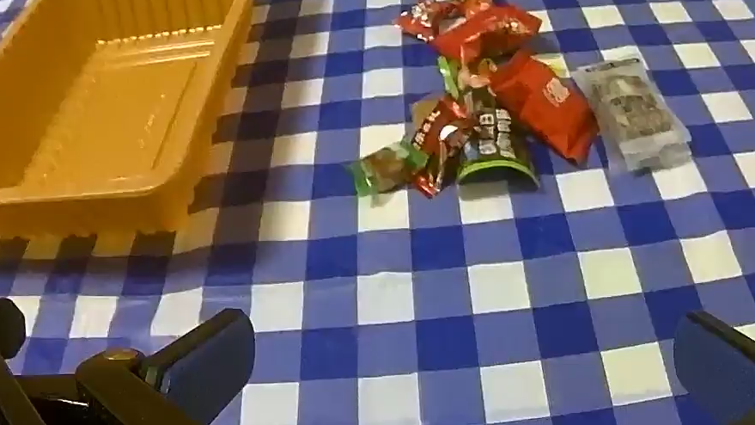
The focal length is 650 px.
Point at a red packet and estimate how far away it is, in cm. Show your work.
Pixel: (526, 84)
Edges: (501, 66), (591, 141)
Span in pixels = sqrt((591 - 501)^2 + (141 - 66)^2) = 117 px
Physical span ≈ 7.0 cm
Distance = focal length * physical span / span in pixels = 650 * 7.0 / 117 = 38.9 cm
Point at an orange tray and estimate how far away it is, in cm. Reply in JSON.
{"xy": [82, 127], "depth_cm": 41.9}
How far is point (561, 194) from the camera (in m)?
0.352
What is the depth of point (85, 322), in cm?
30.3
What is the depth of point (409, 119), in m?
0.402
